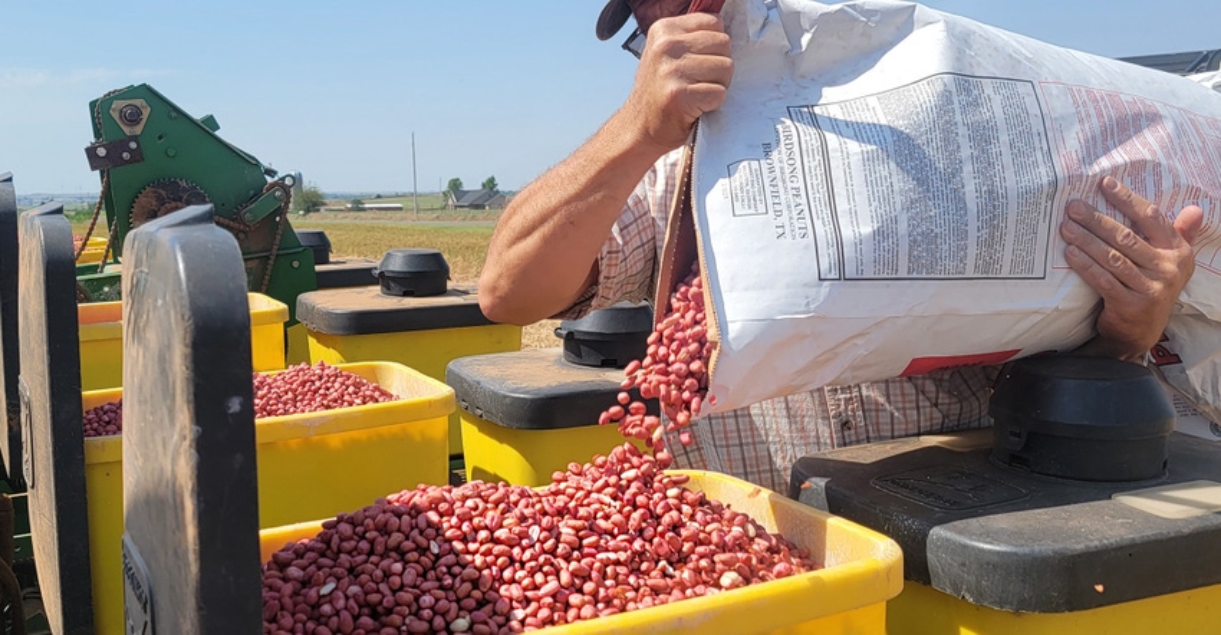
Q: Can the hand, opened 0.27 metres, get around the yellow plastic box @ (401, 332)?
A: Nope.
Q: What distance is the yellow plastic box @ (401, 332) from the camera at? Reply in plain English.
A: The estimated depth of the yellow plastic box @ (401, 332) from the camera is 3.34 metres.
Q: Looking at this photo, is the black hopper lid @ (1080, 418) or the metal gear @ (164, 200) farther from where the picture was taken? Reply in plain English.
A: Of the black hopper lid @ (1080, 418) and the metal gear @ (164, 200), the more remote from the camera is the metal gear.
